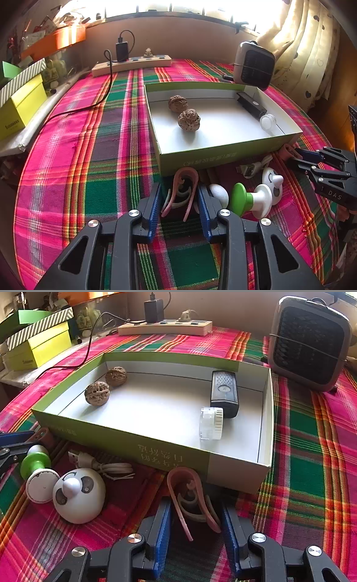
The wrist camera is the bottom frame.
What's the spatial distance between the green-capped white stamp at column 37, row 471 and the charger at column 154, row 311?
approximately 46.7 centimeters
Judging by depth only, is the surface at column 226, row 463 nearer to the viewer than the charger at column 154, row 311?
yes
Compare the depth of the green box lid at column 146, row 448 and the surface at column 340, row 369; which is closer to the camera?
the green box lid at column 146, row 448
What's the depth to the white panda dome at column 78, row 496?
approximately 11.4 centimeters
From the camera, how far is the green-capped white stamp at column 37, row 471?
approximately 11.3 centimeters
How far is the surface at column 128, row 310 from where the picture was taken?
approximately 60.1 centimeters
